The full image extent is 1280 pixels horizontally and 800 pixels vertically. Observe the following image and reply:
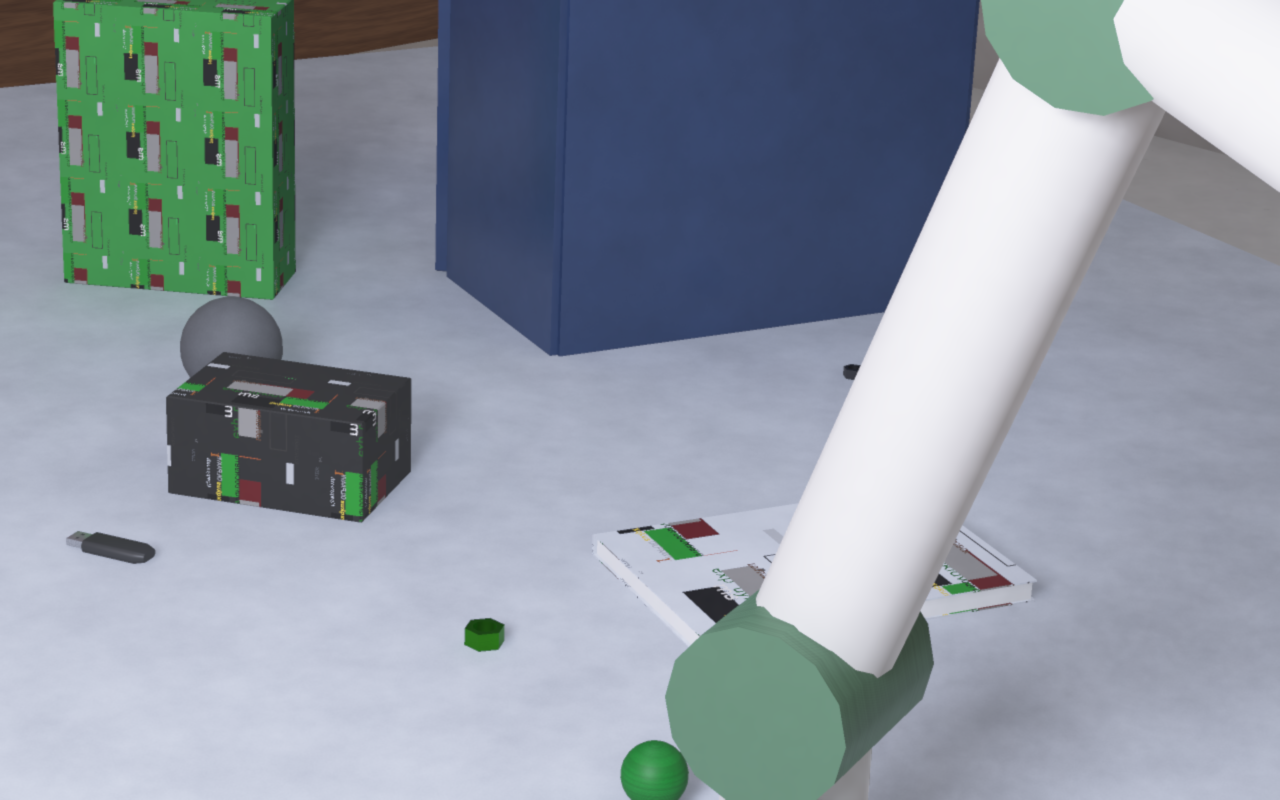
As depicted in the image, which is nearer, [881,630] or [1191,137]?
[881,630]

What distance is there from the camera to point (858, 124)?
193.0cm

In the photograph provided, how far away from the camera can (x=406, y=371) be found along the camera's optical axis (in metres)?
1.844

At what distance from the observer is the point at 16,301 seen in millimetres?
1945

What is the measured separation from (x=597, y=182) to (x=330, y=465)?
0.348 m

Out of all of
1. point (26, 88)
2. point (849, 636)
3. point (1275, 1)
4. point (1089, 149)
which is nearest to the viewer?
point (1275, 1)

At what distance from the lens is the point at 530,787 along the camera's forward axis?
4.331 feet

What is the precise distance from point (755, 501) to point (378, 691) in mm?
337

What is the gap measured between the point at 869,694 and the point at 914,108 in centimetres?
89.0

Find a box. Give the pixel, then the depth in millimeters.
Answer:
[177,144], 1936 millimeters

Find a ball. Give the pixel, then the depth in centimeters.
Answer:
[654, 772], 128.7 centimeters

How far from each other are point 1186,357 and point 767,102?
1.148 ft

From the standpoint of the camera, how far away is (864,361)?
3.577ft

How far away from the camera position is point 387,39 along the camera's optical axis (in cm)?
577.4

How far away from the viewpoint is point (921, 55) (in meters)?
1.935

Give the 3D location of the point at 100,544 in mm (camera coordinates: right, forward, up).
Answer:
(-306, 1545, -82)

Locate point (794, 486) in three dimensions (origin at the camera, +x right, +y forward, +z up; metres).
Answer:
(0.096, 1.684, -0.053)

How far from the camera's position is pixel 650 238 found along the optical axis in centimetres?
188.4

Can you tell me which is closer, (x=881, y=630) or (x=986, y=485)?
(x=881, y=630)
